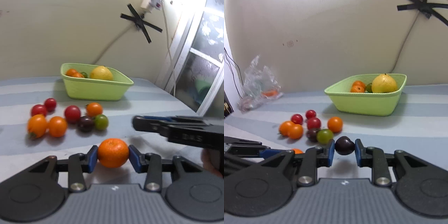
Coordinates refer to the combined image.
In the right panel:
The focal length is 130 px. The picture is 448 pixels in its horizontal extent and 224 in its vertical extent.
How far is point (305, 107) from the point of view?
402 millimetres

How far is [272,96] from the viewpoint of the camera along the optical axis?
1.861 ft

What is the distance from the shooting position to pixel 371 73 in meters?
0.429

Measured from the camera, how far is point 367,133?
0.227m

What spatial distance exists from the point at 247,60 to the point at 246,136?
1.869ft

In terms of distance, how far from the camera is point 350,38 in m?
0.389

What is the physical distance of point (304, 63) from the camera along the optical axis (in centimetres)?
50.9

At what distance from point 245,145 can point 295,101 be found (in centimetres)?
33.4

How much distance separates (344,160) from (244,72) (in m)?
0.690

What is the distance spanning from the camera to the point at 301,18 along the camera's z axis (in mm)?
403

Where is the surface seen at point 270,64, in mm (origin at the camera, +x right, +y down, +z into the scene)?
(-332, -236, 576)

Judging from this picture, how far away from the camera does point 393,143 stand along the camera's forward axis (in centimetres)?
18.8

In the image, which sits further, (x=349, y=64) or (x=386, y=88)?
(x=349, y=64)

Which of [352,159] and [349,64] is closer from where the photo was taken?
[352,159]

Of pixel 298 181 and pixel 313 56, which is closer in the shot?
pixel 298 181

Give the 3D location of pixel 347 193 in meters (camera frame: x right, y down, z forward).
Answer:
(0.004, 0.034, 0.047)

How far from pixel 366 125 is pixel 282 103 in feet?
1.239
